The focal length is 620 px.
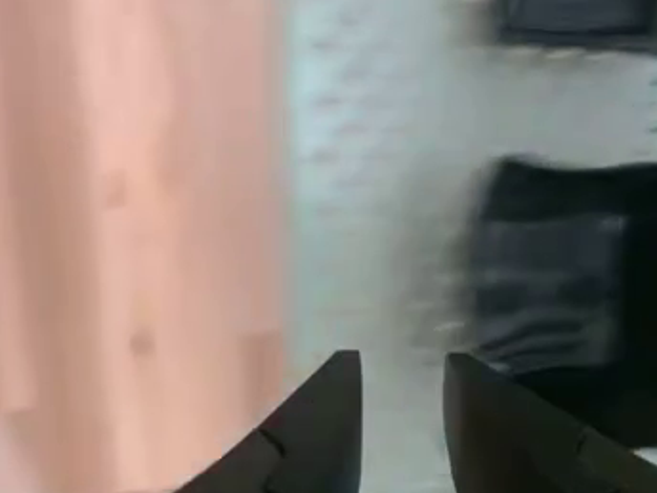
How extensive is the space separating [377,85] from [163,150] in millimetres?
152

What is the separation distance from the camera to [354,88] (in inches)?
7.39

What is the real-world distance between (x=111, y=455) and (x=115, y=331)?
67 mm

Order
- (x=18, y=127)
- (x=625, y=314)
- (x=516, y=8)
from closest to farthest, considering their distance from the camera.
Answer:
1. (x=516, y=8)
2. (x=625, y=314)
3. (x=18, y=127)

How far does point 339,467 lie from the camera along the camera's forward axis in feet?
0.23

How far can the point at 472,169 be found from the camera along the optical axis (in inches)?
7.88

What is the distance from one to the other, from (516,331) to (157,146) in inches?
7.64

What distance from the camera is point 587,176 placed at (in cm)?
19.7

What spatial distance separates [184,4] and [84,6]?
45 millimetres

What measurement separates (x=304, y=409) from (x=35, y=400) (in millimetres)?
275

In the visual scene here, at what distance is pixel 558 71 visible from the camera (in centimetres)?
20.3

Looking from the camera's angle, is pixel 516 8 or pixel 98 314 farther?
pixel 98 314

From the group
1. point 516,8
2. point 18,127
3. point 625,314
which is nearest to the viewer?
point 516,8

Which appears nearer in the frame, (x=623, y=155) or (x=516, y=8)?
(x=516, y=8)

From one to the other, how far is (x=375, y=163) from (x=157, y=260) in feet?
0.53

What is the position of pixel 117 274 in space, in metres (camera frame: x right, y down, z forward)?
(-0.105, 0.014, 0.309)

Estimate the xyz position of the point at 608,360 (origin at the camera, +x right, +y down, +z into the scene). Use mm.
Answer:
(96, 39, 208)

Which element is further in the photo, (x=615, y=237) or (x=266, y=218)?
(x=266, y=218)

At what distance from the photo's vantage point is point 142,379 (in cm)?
31.8

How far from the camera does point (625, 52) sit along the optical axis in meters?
0.20

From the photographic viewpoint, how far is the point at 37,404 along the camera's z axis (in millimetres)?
308

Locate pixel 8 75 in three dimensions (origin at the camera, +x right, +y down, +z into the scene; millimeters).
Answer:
(-146, -78, 288)

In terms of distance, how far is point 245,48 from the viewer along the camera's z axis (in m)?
0.31
